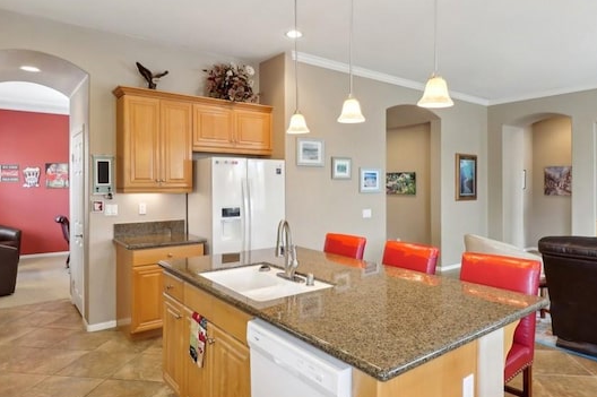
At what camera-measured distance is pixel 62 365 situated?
3.21 meters

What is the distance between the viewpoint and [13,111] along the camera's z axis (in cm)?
719

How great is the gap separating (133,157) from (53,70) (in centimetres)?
136

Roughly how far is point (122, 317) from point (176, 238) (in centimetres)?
89

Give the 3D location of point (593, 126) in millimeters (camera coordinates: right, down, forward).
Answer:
(4409, -1086, 5835)

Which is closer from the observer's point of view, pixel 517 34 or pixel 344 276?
pixel 344 276

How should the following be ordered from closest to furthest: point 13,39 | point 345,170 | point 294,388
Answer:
point 294,388, point 13,39, point 345,170

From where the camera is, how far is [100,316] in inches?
156

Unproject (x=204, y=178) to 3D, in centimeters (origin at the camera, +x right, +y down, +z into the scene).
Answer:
(-93, -21, 396)

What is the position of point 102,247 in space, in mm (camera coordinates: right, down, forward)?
(-1910, 469, 3939)

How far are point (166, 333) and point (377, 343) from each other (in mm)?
1721

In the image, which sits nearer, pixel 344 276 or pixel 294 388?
pixel 294 388

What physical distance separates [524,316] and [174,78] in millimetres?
3874

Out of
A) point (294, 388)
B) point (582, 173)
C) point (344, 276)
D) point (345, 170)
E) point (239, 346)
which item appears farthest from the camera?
point (582, 173)

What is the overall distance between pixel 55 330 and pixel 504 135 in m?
7.00

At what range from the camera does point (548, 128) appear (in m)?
7.76

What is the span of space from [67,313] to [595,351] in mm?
5005

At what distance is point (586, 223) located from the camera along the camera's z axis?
5956 mm

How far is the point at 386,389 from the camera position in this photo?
1.22 metres

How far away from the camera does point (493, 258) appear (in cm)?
223

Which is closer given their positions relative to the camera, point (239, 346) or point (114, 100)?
point (239, 346)

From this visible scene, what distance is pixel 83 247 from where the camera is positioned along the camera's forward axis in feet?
13.6

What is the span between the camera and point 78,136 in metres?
4.29
